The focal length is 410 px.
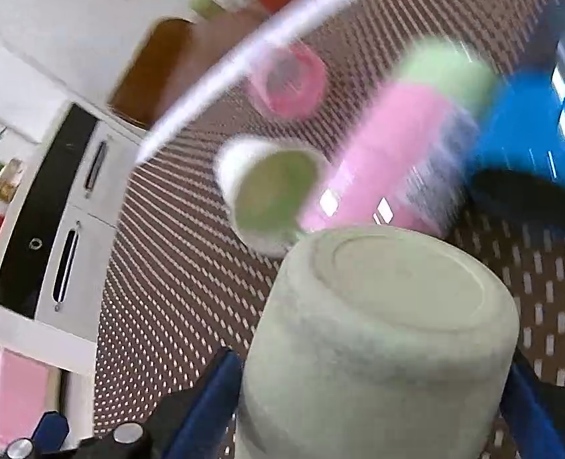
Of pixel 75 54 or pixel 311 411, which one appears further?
pixel 75 54

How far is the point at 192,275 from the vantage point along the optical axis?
1.243 ft

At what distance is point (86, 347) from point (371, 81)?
1.222 metres

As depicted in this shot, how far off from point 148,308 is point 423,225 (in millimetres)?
329

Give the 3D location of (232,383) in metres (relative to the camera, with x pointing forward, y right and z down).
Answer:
(0.105, -0.015, 0.041)

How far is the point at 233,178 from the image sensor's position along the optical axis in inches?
10.39

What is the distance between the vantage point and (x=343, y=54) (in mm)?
375

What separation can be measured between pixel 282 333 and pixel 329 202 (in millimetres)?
109

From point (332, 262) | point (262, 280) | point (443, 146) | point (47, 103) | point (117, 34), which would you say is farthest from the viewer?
point (47, 103)

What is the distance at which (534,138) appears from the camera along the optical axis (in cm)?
13.0

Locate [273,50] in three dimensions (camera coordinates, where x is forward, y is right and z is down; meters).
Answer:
(0.344, -0.013, -0.160)

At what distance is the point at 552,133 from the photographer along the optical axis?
12.6cm

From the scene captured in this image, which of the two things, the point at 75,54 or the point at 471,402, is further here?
the point at 75,54

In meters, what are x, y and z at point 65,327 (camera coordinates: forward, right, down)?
(1.104, -0.677, 0.283)

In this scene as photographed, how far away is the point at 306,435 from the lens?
3.19 inches

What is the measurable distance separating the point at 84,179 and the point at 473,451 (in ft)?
5.060

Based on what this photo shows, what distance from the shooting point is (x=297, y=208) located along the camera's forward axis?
0.279 metres

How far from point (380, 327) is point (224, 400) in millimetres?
51

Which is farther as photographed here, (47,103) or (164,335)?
(47,103)

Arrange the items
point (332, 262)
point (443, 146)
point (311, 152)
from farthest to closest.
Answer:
point (311, 152), point (443, 146), point (332, 262)

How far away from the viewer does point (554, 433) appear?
6.2cm

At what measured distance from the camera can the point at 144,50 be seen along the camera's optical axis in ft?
3.173

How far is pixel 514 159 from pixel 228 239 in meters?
0.266
